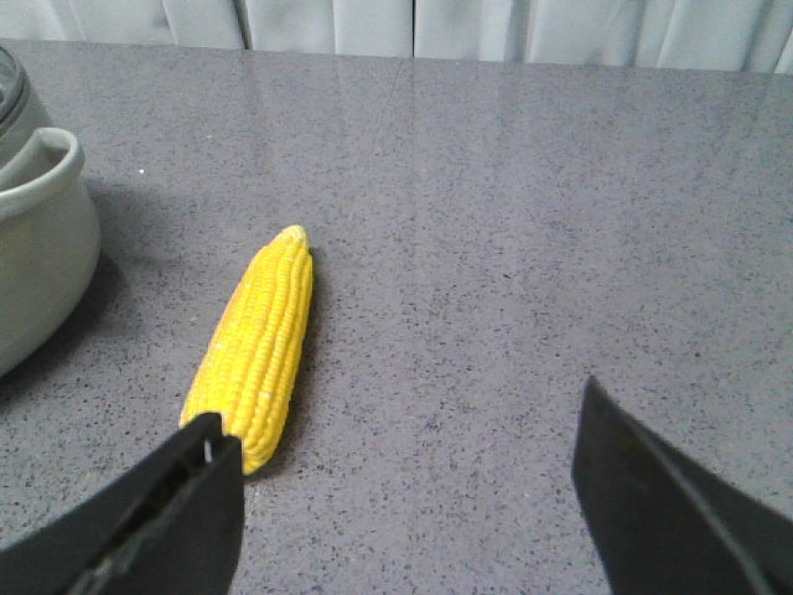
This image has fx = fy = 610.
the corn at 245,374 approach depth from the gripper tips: 17.3 cm
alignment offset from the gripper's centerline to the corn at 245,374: Left by 7.8 cm / down by 8.0 cm
